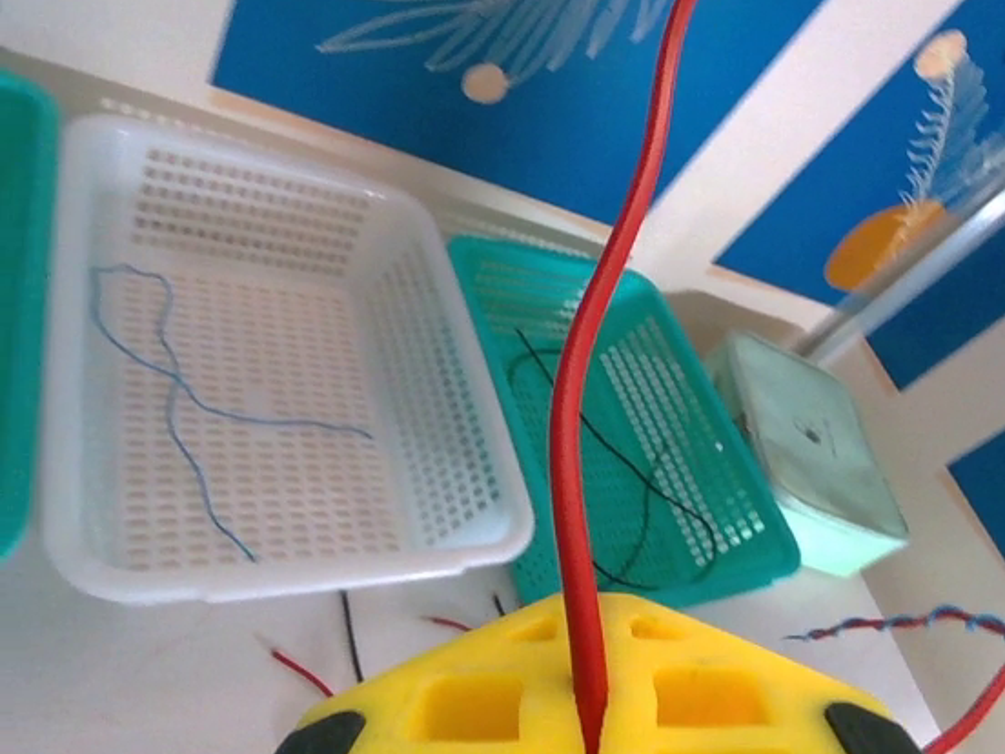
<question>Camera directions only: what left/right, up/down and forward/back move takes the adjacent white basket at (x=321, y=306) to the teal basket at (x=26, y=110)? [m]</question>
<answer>left: 0.128, then up: 0.112, then back: 0.166</answer>
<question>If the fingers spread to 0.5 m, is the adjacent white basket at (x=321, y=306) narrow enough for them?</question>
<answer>Yes</answer>
